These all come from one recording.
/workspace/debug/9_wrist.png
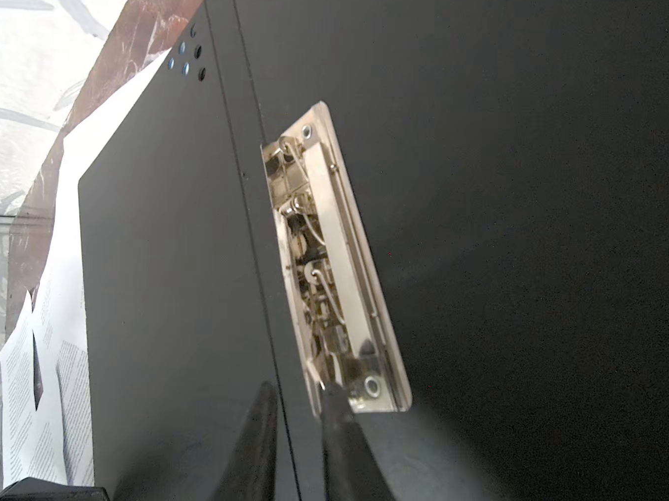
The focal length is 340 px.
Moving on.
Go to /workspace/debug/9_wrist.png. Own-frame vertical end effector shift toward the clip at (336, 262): Up.
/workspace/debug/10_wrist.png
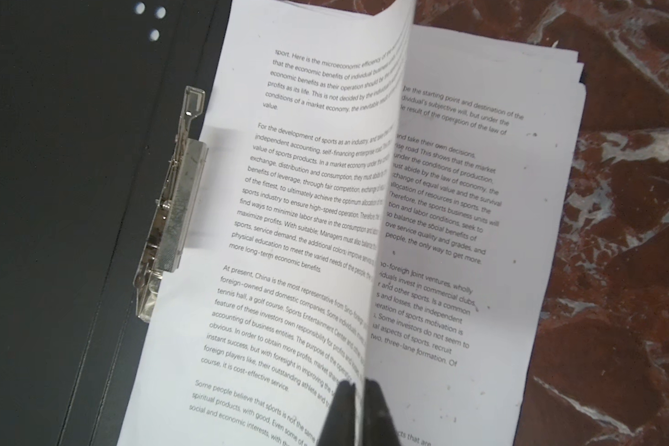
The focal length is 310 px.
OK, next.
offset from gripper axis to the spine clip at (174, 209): 4 in to the left, 1 in up.
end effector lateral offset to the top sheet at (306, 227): 1 in to the left.
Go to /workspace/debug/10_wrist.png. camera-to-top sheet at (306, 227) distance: 7 in.
